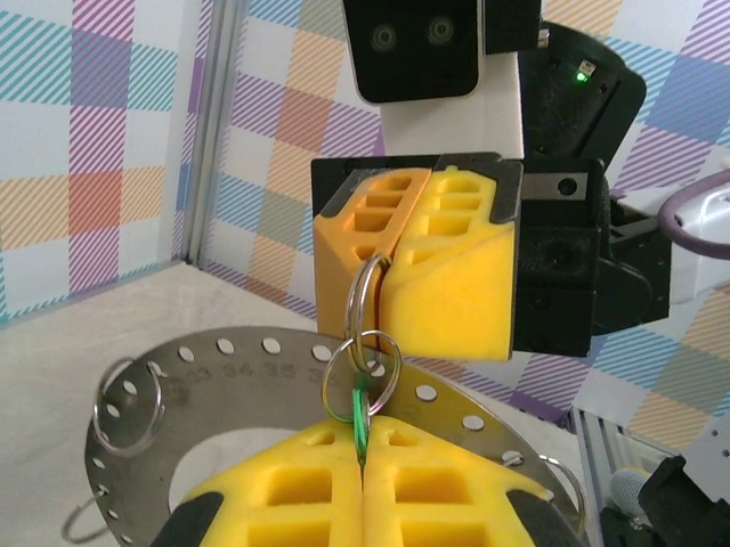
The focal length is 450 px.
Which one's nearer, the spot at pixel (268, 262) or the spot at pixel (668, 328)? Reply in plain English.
The spot at pixel (668, 328).
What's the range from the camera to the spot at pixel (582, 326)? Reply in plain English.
14.9 centimetres.
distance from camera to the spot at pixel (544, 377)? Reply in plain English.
The spot at pixel (544, 377) sits about 72.2 centimetres away.
